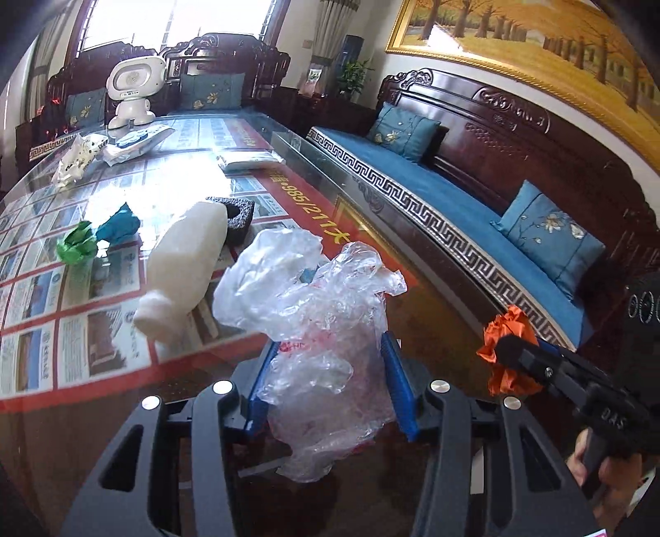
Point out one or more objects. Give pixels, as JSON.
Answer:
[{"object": "crumpled clear plastic bag", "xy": [318, 331]}]

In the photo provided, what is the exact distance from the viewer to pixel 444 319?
0.887 ft

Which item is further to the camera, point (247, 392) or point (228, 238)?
point (228, 238)

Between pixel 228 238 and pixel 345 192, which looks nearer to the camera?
pixel 228 238

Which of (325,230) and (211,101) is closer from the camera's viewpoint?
(325,230)

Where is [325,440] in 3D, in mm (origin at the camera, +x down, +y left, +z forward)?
(64, 3, 85)

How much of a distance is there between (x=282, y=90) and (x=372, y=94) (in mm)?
805

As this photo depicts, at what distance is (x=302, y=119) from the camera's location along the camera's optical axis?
1.47 metres

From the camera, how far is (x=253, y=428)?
0.06m

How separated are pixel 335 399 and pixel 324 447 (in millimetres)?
22

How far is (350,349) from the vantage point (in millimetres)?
94

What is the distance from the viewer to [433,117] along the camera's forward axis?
4.227ft

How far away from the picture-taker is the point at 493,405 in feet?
0.21

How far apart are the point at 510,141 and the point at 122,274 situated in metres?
1.51

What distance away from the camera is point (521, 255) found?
31.17 inches

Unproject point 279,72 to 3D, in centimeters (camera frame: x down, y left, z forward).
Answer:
(-169.2, 43.2, 158.6)

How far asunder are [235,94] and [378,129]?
1135 mm

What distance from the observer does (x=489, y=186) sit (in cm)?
109.4
